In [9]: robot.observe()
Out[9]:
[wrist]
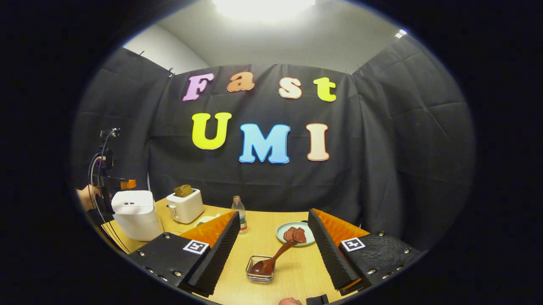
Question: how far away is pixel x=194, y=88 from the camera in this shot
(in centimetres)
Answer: 99.2

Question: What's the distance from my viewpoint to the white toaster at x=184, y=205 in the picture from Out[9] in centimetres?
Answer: 52.7

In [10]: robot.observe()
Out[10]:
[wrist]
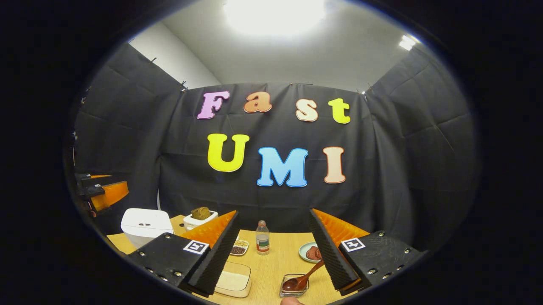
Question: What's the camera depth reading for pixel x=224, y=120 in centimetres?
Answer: 107.7

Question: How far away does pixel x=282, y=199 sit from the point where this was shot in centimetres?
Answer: 92.1

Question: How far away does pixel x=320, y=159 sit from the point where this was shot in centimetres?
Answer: 97.4

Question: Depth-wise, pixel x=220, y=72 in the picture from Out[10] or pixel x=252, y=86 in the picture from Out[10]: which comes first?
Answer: pixel x=252, y=86 in the picture from Out[10]

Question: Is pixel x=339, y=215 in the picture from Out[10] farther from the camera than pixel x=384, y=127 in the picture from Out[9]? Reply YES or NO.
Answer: YES

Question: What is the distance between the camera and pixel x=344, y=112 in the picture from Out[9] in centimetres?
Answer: 96.8

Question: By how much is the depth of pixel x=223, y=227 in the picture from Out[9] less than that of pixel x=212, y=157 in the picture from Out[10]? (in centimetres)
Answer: 90.0

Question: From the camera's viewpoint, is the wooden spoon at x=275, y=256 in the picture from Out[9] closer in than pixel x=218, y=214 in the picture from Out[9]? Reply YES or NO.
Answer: YES

